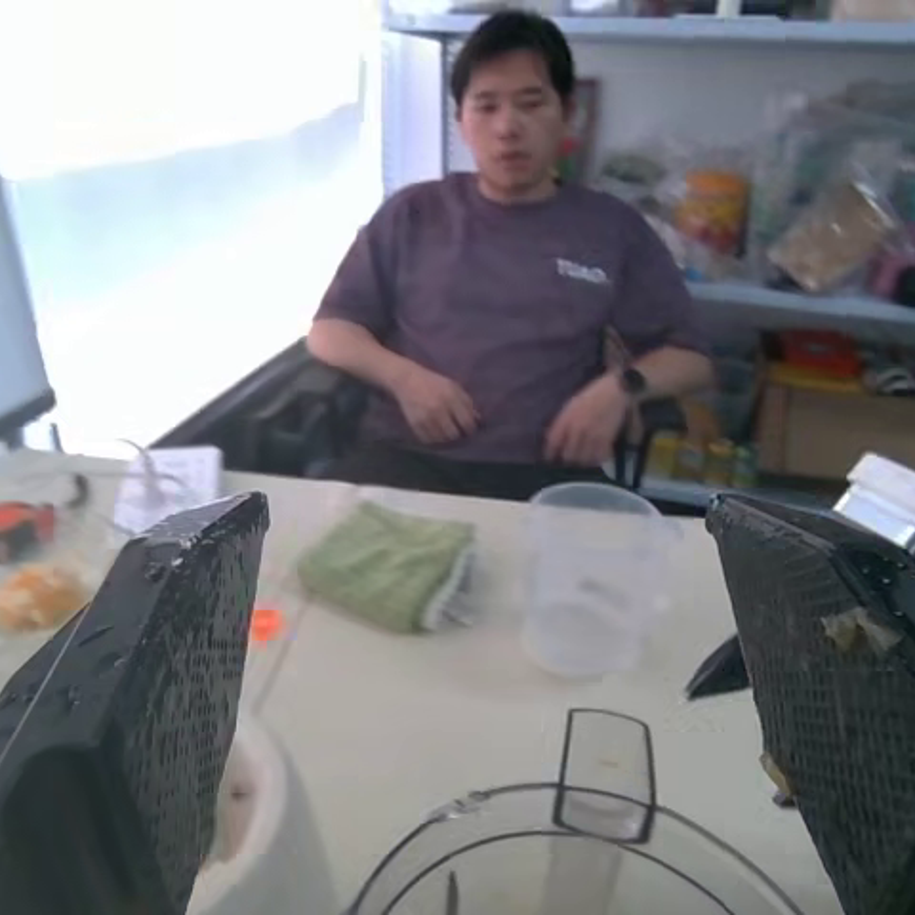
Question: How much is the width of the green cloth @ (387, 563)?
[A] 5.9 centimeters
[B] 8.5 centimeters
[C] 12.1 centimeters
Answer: C

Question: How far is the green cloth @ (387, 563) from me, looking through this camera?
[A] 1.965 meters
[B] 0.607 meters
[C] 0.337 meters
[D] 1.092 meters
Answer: B

